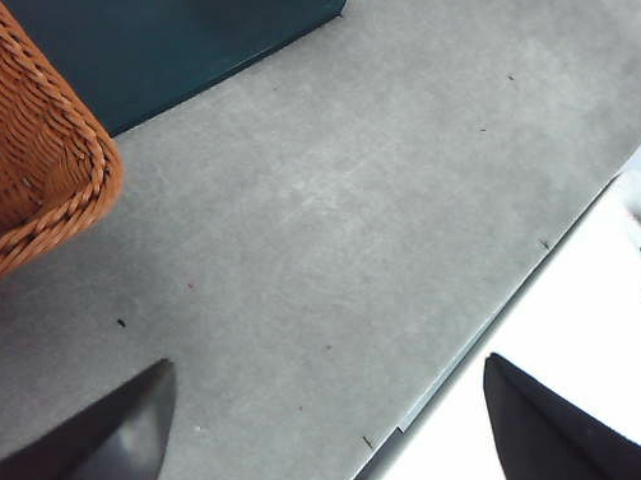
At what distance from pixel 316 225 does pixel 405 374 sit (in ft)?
0.373

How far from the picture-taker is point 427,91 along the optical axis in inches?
18.71

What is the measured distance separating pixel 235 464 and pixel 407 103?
0.296 meters

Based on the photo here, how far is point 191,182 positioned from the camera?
0.370 meters

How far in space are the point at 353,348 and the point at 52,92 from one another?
223mm

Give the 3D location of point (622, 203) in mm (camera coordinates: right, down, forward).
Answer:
(263, -32, 502)

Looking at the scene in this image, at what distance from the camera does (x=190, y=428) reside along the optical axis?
12.46 inches

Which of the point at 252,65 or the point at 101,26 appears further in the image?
the point at 252,65

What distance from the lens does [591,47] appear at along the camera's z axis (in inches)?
22.81

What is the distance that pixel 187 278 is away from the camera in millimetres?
346

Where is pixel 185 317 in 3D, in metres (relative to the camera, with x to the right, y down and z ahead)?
(-0.078, 0.045, 0.337)

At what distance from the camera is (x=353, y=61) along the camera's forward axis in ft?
1.503

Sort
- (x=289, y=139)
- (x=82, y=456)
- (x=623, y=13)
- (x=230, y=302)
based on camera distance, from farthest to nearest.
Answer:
(x=623, y=13), (x=289, y=139), (x=230, y=302), (x=82, y=456)

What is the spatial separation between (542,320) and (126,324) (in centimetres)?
28.9

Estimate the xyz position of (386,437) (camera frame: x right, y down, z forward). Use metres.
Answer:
(0.040, 0.120, 0.352)

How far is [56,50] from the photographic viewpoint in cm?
36.7

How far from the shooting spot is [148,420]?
10.6 centimetres

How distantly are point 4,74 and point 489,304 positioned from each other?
33.4 centimetres

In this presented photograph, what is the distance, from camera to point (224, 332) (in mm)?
342

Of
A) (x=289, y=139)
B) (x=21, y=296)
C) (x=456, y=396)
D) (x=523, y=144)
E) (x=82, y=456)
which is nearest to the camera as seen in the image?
(x=82, y=456)

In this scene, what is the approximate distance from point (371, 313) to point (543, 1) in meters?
0.399

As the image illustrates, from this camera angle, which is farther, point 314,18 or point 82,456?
point 314,18
